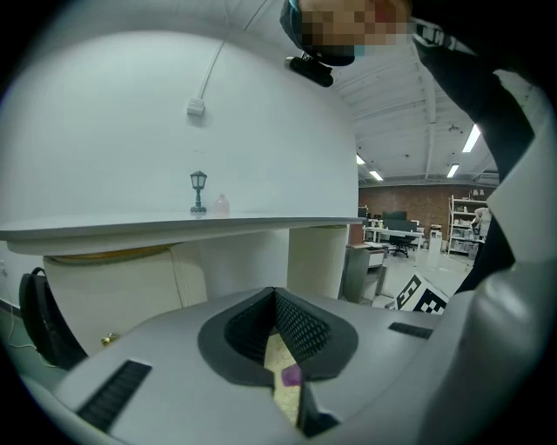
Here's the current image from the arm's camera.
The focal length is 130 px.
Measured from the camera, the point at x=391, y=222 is 247.7 centimetres away.
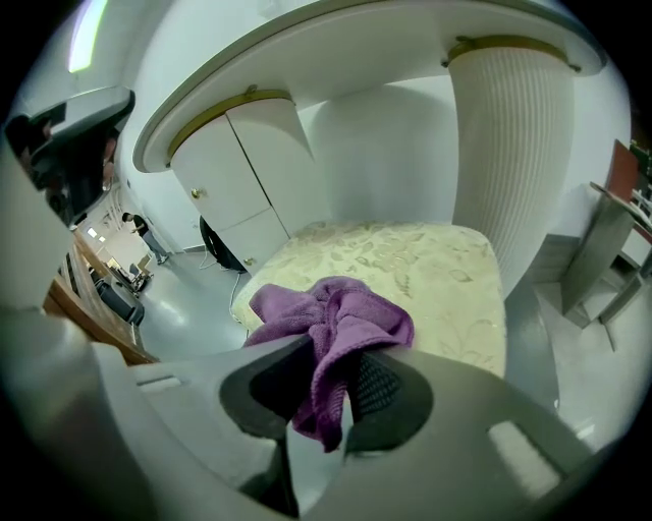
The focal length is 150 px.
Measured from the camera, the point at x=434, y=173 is 53.1 centimetres away.
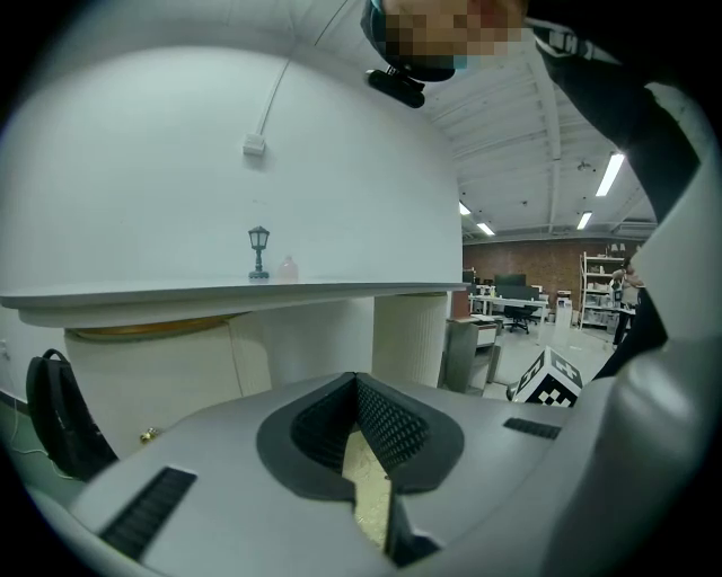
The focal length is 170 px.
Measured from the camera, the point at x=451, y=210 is 148.4 centimetres away.
